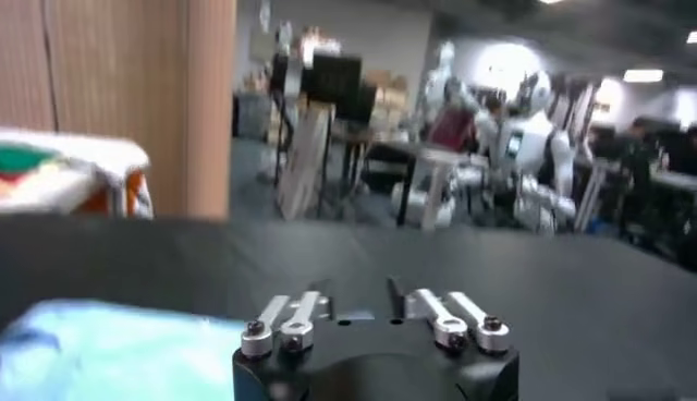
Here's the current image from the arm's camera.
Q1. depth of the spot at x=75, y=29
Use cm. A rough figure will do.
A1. Around 136 centimeters.

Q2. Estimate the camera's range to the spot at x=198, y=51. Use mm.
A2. Around 1584 millimeters.

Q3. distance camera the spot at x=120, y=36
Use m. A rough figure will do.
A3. Around 1.43 meters.

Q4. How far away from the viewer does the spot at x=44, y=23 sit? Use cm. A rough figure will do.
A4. Around 133 centimeters.

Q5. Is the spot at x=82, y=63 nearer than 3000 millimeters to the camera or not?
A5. Yes.

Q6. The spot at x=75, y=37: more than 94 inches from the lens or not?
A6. No.

